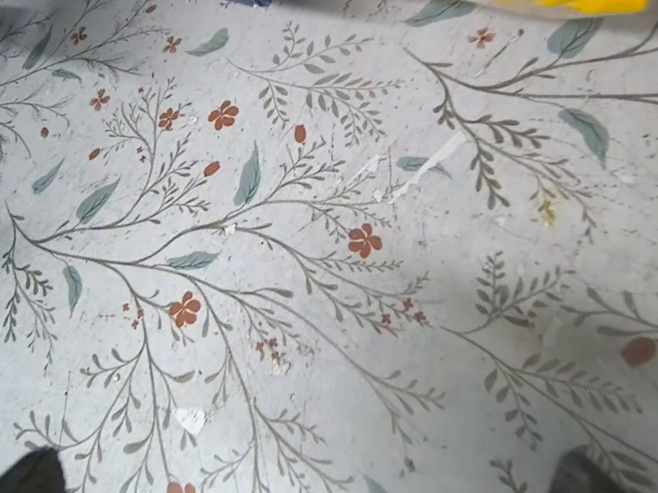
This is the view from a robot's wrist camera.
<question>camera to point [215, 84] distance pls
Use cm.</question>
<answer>Roughly 28.2 cm.</answer>
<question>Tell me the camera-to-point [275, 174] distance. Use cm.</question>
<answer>Roughly 25.1 cm.</answer>
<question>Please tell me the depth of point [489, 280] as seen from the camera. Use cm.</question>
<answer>Roughly 20.5 cm.</answer>
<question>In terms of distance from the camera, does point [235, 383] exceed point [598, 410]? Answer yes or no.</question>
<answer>Yes.</answer>
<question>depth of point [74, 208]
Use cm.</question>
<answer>Roughly 28.8 cm.</answer>
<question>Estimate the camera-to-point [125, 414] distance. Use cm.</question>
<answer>Roughly 23.8 cm.</answer>
